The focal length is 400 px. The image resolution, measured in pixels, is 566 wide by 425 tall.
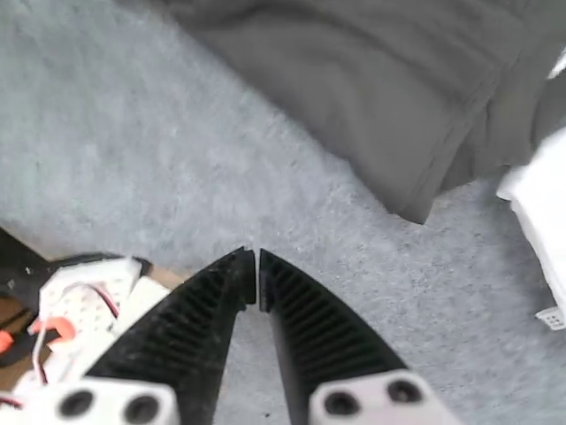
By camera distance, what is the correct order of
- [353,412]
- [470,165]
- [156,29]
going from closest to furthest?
[353,412] → [156,29] → [470,165]

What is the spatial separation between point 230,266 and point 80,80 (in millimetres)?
131

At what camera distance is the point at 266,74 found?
0.189 metres

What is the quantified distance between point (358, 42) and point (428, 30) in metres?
0.031

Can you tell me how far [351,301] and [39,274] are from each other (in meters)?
0.187

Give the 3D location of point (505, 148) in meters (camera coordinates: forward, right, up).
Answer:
(0.202, 0.114, 0.030)

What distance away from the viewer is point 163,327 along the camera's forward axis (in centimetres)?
9.6

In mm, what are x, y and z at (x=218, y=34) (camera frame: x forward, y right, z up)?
(182, -27, 78)

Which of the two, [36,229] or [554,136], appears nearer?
[554,136]

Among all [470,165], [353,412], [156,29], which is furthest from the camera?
[470,165]

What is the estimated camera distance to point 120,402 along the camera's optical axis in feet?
0.234

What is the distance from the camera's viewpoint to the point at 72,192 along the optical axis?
21.6cm

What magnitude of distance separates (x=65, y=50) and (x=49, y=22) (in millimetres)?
13

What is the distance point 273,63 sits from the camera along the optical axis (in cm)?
18.7

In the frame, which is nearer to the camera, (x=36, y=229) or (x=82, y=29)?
(x=82, y=29)

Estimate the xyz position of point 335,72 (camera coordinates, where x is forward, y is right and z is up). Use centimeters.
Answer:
(18.8, 2.7, 6.3)

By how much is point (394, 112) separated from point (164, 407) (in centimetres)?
16.7

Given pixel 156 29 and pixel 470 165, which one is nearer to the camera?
pixel 156 29

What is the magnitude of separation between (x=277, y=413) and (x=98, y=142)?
21.8 centimetres

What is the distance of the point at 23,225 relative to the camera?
0.741 feet

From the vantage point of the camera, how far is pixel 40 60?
0.190 m

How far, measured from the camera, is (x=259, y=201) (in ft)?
0.717

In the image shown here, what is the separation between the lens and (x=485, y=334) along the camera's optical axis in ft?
0.839
